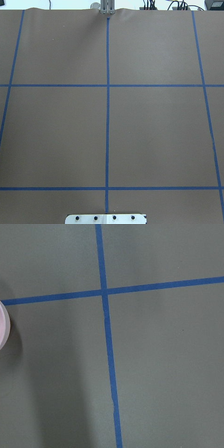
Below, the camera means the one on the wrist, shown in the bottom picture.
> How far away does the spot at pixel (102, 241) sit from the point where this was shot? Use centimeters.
That's 36.5 cm.
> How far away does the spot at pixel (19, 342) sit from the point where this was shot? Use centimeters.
That's 36.7 cm.
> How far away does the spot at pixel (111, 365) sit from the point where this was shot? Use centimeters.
That's 36.9 cm.
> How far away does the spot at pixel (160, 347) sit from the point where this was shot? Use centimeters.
That's 37.0 cm.
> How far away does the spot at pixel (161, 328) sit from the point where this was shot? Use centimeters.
That's 36.9 cm.
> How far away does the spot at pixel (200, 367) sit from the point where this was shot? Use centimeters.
That's 37.2 cm.
